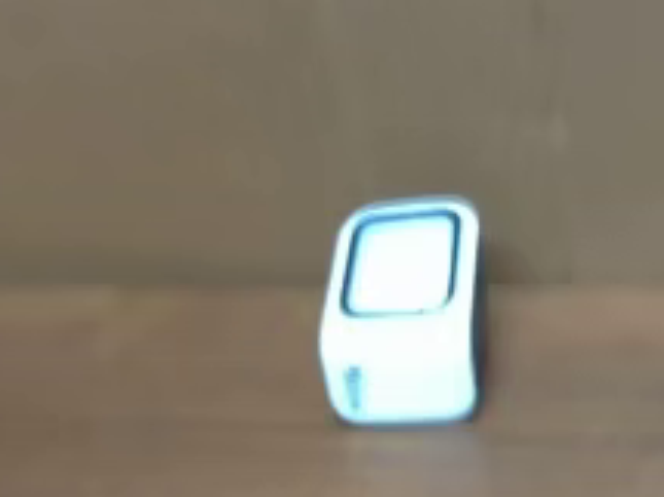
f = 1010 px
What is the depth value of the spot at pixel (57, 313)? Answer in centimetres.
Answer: about 84.5 cm
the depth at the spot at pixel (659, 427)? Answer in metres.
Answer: about 0.543 m
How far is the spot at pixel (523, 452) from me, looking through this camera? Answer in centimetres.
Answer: about 55.1 cm
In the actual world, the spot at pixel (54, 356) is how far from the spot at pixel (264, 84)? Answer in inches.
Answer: about 10.5 in
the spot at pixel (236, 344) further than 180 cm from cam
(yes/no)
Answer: no
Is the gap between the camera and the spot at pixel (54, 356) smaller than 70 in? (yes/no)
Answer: yes
